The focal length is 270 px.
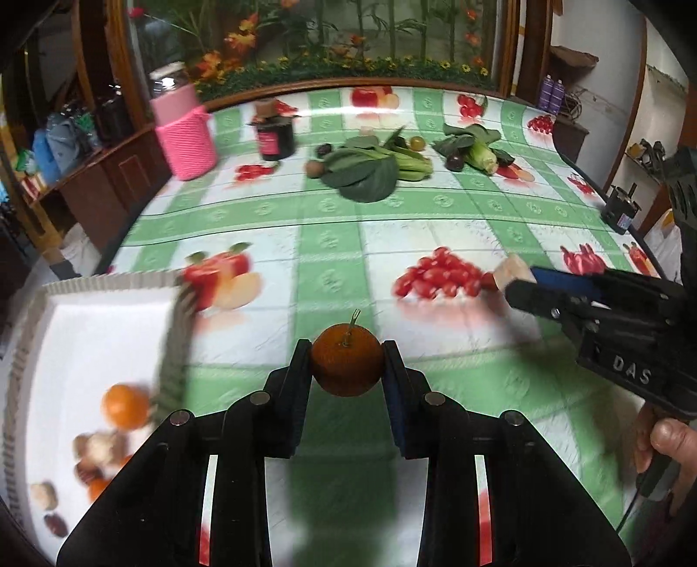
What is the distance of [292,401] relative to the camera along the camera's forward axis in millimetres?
79

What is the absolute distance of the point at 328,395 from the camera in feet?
0.508

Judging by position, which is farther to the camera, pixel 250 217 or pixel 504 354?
pixel 250 217

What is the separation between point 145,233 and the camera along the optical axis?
266 mm

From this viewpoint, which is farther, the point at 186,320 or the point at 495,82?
the point at 495,82

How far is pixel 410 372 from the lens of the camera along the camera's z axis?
0.308ft

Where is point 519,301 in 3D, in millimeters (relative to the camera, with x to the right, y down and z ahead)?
(103, 10, 136)

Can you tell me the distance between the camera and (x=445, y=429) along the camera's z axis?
6.4 cm

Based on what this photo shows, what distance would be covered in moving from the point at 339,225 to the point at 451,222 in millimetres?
112

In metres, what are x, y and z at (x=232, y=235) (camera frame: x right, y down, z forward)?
(-0.113, -0.050, 0.250)

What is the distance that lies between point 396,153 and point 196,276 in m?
0.255

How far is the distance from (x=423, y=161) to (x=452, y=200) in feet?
0.195

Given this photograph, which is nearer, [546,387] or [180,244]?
[546,387]

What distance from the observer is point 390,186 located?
0.277m

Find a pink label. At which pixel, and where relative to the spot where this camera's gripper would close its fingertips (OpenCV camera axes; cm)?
(266,140), offset (-10.9, -23.6, 19.5)

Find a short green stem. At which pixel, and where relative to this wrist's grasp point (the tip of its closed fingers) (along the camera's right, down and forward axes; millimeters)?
(348,337), offset (1, -15, -29)

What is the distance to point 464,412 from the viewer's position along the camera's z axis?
69mm

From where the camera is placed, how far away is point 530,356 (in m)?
0.161

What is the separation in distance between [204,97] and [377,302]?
123.2 centimetres
